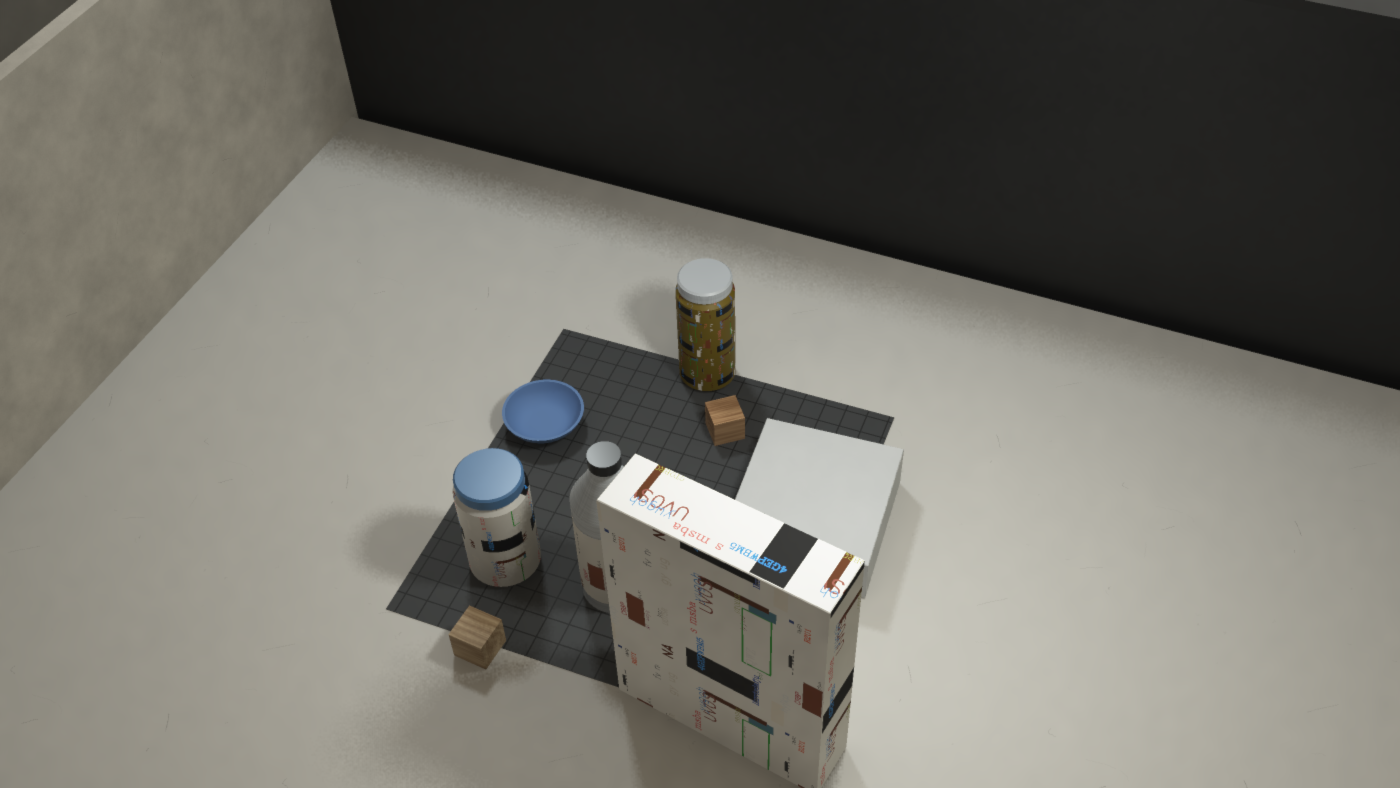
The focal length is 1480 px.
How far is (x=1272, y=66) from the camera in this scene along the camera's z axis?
1.387m

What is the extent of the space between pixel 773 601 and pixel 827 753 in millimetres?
216

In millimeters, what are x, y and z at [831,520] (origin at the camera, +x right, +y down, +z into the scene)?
(125, 121, 1407)

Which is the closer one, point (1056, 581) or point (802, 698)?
point (802, 698)

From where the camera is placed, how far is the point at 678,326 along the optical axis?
60.77 inches

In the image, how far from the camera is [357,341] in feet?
5.450

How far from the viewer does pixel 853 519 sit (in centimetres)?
140.7

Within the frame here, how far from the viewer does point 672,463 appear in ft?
5.016

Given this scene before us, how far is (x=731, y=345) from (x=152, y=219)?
65.8 cm

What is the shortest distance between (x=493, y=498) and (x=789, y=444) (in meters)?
0.313

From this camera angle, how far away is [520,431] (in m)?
1.553

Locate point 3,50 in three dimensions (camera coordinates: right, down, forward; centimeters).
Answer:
(-158.0, -77.9, 334.6)

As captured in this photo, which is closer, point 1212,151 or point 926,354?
point 1212,151

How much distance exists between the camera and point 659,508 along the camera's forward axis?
3.722 ft

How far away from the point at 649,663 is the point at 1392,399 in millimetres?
860

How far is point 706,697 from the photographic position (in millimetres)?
1263

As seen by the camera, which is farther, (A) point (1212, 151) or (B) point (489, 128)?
(B) point (489, 128)
